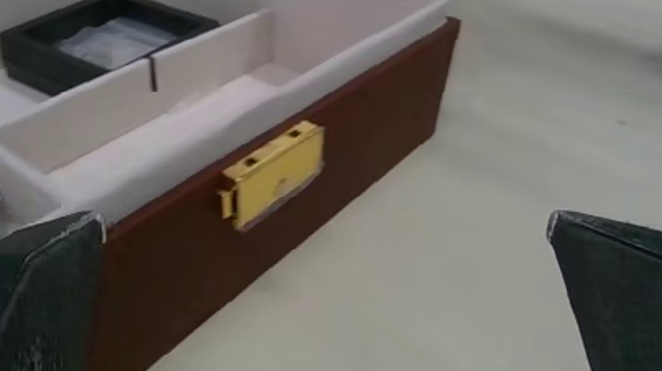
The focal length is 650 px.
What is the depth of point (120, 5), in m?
0.307
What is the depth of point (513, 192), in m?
0.239
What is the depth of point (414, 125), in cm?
24.2
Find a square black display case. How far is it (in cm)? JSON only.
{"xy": [112, 30], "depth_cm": 29.6}
